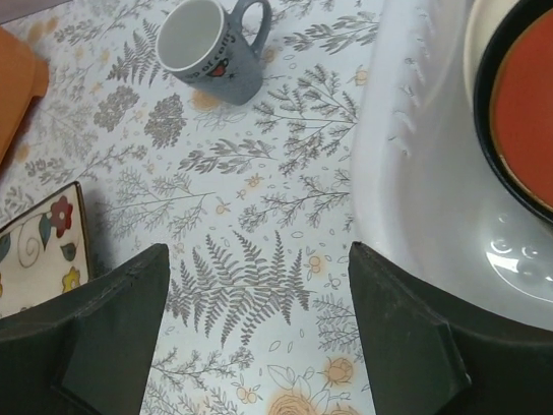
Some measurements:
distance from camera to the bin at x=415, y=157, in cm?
That's 18.0 cm.

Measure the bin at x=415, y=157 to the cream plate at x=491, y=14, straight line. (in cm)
Roughly 11.4 cm in a straight line.

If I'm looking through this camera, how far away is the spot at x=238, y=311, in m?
Estimated at 0.345 m.

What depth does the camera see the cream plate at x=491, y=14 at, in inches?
Roughly 8.9 in from the viewpoint.

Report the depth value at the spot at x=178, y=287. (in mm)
The spot at x=178, y=287 sits about 379 mm away.

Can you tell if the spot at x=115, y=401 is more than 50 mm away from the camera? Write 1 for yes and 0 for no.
1

